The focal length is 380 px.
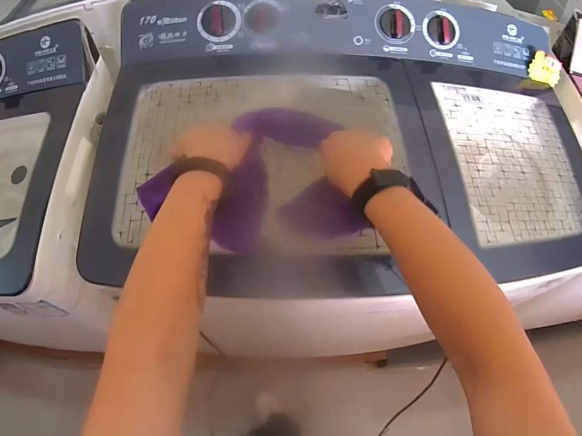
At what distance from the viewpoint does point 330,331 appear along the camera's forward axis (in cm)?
120.9

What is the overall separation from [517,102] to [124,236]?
2.333 feet

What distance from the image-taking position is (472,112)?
0.586 metres

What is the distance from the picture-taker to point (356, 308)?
118.8 cm

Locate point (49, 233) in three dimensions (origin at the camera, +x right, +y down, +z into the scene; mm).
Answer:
(-373, 19, 503)

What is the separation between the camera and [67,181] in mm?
555

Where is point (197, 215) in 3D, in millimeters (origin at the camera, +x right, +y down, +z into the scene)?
(-84, -3, 338)

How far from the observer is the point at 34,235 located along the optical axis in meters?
0.467

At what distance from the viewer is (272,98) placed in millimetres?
576

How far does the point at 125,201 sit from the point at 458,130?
0.523 meters

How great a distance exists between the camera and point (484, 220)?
0.503m

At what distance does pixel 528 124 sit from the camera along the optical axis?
1.928 feet

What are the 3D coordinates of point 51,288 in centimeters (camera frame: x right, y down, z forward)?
(-38.7, 10.8, 51.9)

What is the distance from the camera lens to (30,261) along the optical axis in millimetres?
449
